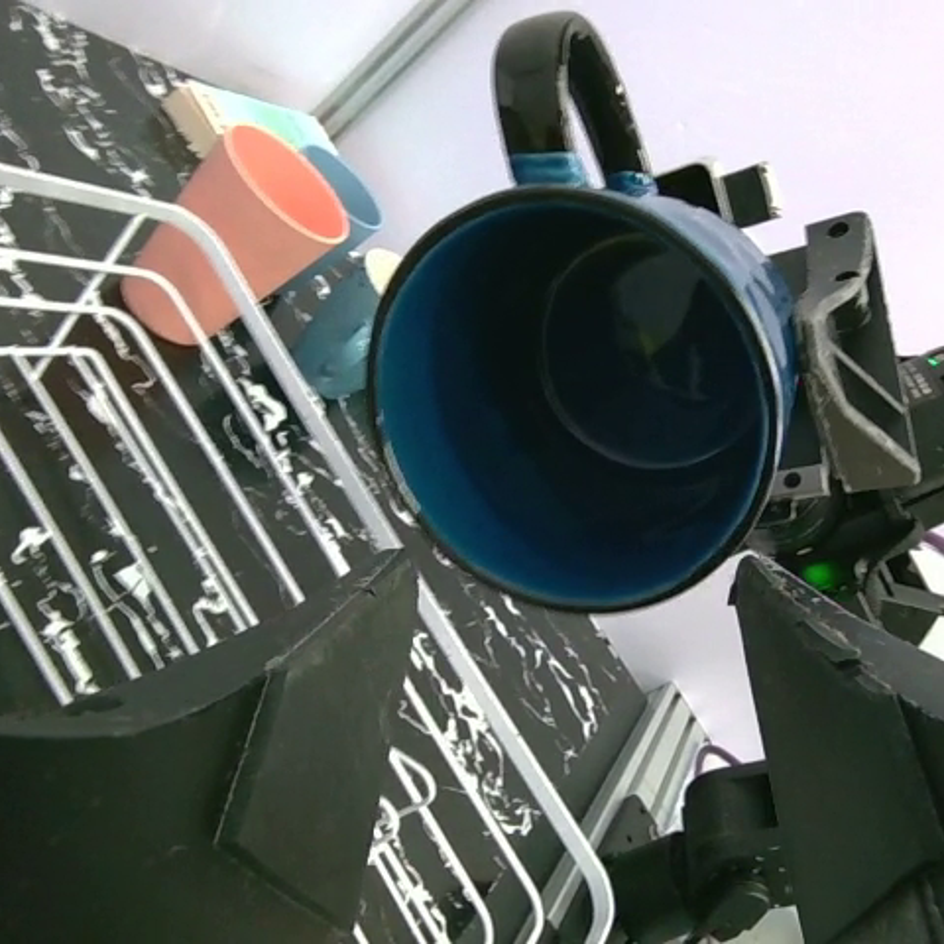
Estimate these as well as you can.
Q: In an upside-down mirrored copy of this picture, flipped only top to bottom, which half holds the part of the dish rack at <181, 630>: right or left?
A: left
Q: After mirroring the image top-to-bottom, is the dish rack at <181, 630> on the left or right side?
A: left
